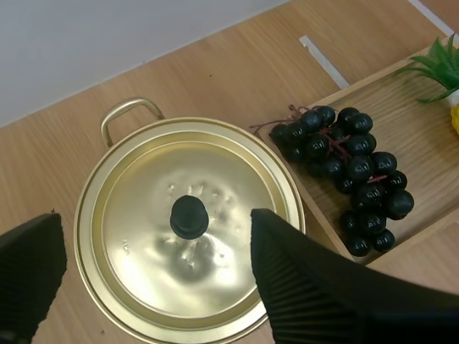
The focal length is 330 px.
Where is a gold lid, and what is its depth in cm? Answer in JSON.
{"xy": [173, 282], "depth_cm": 23.1}
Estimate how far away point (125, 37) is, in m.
0.346
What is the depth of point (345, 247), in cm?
29.0
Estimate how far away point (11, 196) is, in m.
0.331
